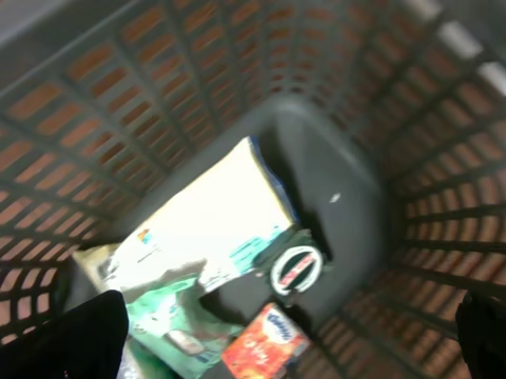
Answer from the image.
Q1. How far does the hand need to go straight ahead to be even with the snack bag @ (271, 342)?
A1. 16.4 cm.

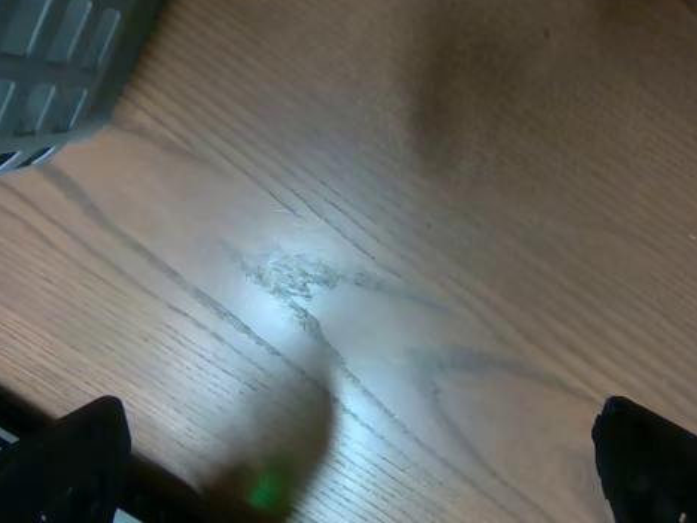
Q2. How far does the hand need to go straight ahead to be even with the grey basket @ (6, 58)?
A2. 9.9 cm.

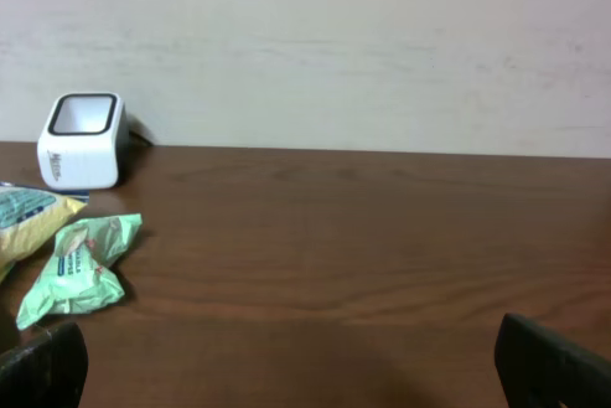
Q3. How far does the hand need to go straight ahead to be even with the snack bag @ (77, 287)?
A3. 17.8 cm.

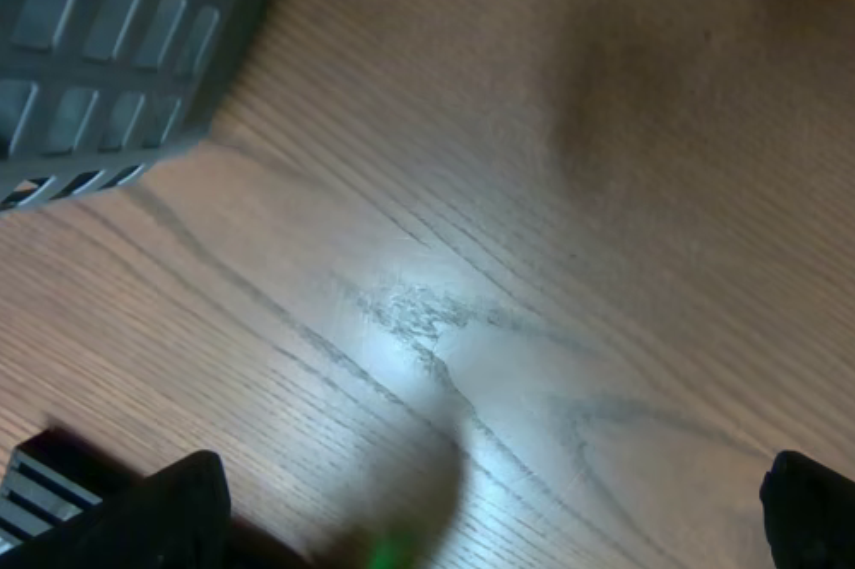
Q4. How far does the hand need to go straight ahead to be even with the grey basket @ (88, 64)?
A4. 9.9 cm.

